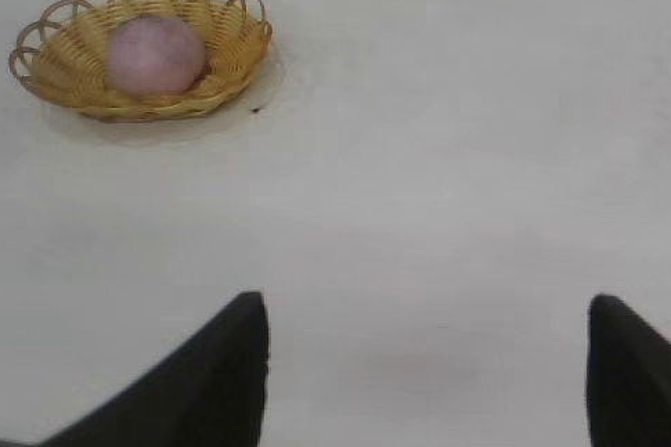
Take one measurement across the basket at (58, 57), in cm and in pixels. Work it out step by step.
Actual size ≈ 16.5 cm
Opposite edges: (14, 49), (266, 49)
Size in the image = 266 - 14 = 252 px
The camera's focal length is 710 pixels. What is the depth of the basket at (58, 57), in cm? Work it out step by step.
Distance from the camera = focal length * actual size / size in the image = 710 * 16.5 / 252 = 46.5 cm
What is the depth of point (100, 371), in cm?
35.5
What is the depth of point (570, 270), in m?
0.382
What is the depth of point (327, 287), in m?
0.382
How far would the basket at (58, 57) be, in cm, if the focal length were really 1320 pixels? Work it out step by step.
Distance from the camera = focal length * actual size / size in the image = 1320 * 16.5 / 252 = 86.4 cm
